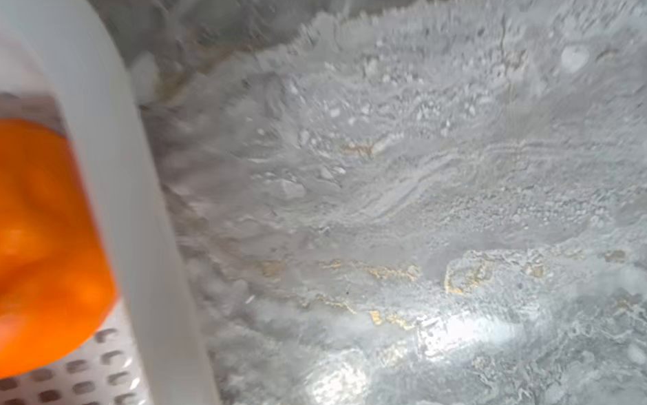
[INFO] range to the spot at (433, 39): 18.6 centimetres
[INFO] depth of the spot at (163, 31): 18.0 centimetres
[INFO] the spot at (109, 335) range from camera: 19.5 centimetres
[INFO] the spot at (302, 122) z distance from camera: 18.9 centimetres
[INFO] direct distance the spot at (302, 122)–the spot at (162, 85): 5.8 centimetres
[INFO] depth at the spot at (162, 85): 18.4 centimetres
[INFO] range to the spot at (623, 397): 21.9 centimetres
[INFO] camera-to-spot at (456, 176) distance: 19.7 centimetres
